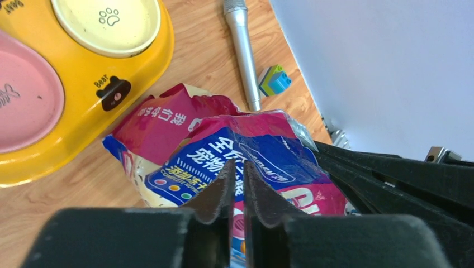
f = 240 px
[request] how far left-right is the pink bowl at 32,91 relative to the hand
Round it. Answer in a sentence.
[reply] The horizontal offset in the image from the tool tip to the pink bowl at 32,91 is 0.25 meters to the left.
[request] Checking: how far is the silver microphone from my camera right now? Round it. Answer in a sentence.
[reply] The distance between the camera and the silver microphone comes out to 0.49 meters.
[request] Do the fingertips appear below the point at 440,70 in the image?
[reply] Yes.
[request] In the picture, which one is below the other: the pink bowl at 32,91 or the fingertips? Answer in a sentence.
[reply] In the picture, the fingertips are below the pink bowl at 32,91.
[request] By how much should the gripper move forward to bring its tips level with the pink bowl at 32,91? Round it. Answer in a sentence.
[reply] The gripper's remaining advance to be level with the pink bowl at 32,91 is 0.14 meters.
